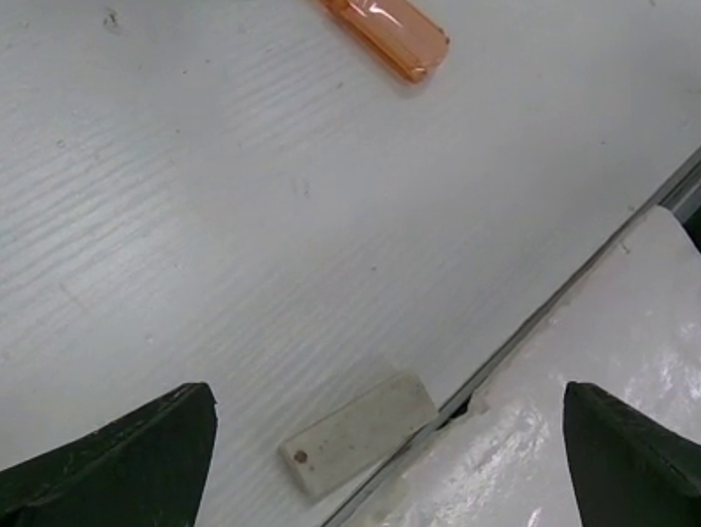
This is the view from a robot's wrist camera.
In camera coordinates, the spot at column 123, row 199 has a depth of 238 mm.
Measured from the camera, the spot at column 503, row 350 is 273 mm away.
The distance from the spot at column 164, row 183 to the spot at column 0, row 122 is 52 mm.
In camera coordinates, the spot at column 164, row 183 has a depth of 244 mm.
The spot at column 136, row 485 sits 109 mm from the camera.
